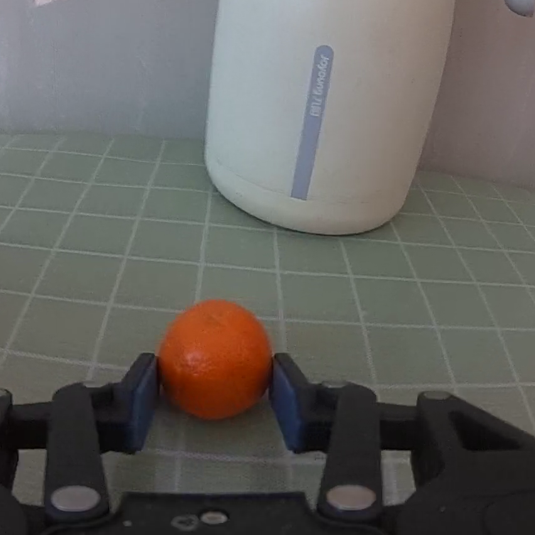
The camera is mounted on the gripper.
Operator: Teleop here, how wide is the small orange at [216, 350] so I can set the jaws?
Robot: 3.1 cm
